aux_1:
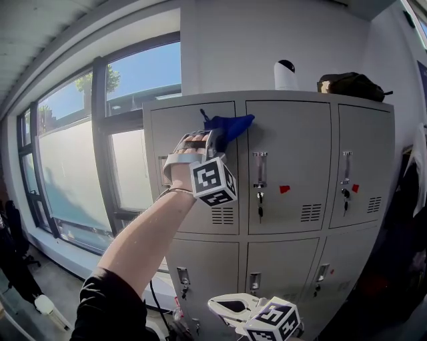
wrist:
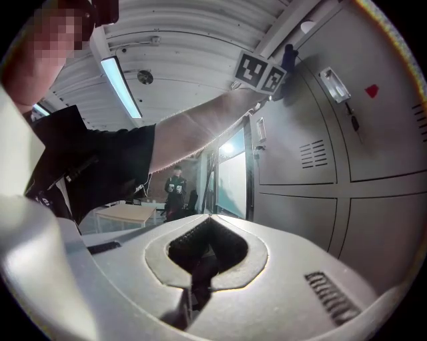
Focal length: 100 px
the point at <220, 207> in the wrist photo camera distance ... 2.63 m
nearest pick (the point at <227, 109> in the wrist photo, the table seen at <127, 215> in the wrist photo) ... The point at <227, 109> in the wrist photo
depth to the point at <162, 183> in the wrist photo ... 3.72 m
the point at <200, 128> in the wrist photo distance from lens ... 0.21 m
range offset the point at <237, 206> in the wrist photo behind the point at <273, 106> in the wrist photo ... 1.56 m
